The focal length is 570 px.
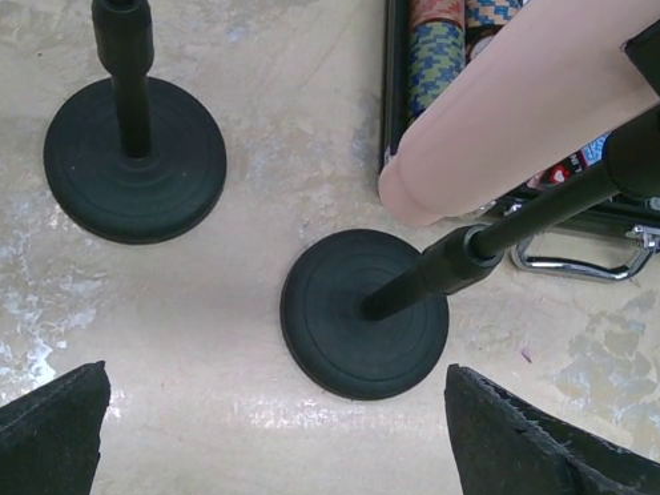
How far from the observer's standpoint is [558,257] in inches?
16.23

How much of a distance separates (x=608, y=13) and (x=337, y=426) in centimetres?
29.0

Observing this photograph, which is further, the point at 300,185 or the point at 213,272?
the point at 300,185

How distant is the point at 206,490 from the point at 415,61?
30.4 centimetres

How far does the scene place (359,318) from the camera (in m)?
0.351

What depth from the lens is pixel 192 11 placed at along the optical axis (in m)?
0.405

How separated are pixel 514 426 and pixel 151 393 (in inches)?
10.43

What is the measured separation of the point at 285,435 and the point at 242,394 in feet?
0.116

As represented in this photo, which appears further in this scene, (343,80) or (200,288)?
(343,80)

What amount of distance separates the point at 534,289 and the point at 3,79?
0.379 meters

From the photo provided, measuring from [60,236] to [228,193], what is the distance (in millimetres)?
105

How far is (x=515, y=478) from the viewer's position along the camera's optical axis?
0.324 ft

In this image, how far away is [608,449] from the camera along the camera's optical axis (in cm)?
9.1

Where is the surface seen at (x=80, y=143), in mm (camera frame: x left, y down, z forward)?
(148, -62, 336)

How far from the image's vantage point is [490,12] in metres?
0.420

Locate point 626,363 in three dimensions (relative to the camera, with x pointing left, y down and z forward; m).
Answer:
(-0.211, 0.083, 0.411)

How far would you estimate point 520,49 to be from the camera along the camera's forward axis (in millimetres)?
117

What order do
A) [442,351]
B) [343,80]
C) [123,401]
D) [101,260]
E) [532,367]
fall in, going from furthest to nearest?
[343,80] > [532,367] > [442,351] > [101,260] > [123,401]

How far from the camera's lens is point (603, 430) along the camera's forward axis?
1.281ft

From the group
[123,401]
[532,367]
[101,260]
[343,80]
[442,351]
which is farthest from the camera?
[343,80]

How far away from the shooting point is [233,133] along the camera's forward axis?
1.262 ft

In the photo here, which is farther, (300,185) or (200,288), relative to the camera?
(300,185)

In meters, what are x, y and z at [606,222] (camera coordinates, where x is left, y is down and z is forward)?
(-0.191, -0.017, 0.406)
